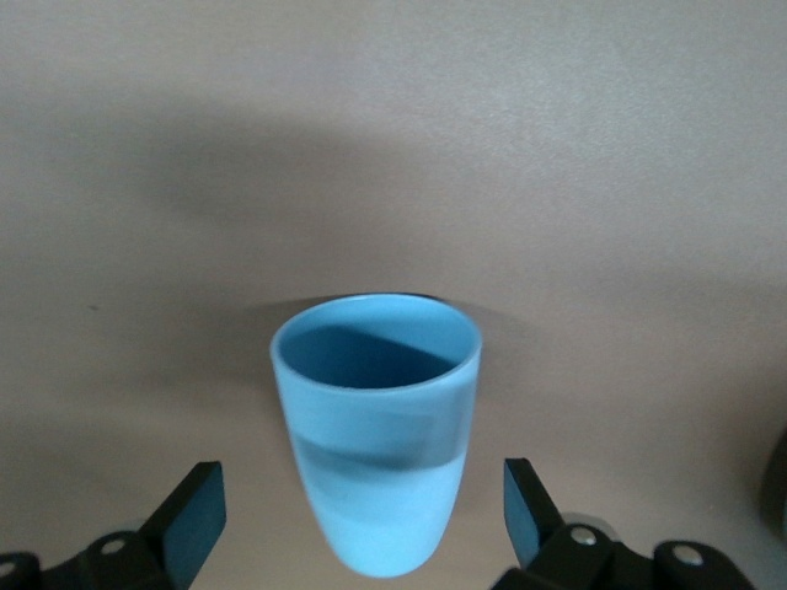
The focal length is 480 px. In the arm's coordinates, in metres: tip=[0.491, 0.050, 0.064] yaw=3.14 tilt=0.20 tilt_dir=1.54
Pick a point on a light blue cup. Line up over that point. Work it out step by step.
Light blue cup: pixel (375, 369)
Where the gripper would land: (366, 457)
Offset right in the picture ≈ 0.002 m
Offset up in the picture ≈ 0.005 m
Picture right, in the arm's axes = (cos(yaw), sin(yaw)) = (cos(3.14), sin(3.14)) = (-1.000, 0.002)
Picture up, in the arm's axes = (-sin(yaw), cos(yaw)) = (-0.002, -1.000)
Move = offset right × picture right + offset up × picture up = 0.002 × (-1.000, 0.002) + 0.005 × (-0.002, -1.000) = (-0.002, -0.005) m
Goal = tip + move = (0.491, 0.050) + (-0.002, -0.005) = (0.489, 0.045) m
Length of the move = √((-0.002)² + (-0.005)²) = 0.005 m
Lined up to begin with (within 0.02 m)? 0.005 < 0.02, so yes
